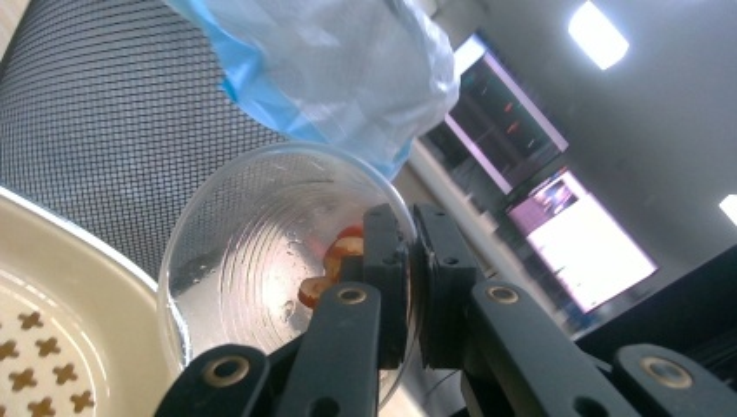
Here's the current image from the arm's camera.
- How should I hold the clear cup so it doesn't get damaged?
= Gently, without squeezing hard
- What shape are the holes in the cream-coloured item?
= The holes are shaped like small crosses or plus signs.
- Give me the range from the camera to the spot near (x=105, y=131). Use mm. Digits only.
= 194
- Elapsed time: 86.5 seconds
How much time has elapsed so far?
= So far, 86.5 seconds have elapsed.
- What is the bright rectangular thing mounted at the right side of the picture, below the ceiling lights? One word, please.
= Screen
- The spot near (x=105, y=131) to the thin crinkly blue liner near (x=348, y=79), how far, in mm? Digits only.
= 130
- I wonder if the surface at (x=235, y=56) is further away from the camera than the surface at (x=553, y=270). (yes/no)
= No.
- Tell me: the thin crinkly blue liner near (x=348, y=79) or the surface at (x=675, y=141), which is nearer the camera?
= thin crinkly blue liner near (x=348, y=79)
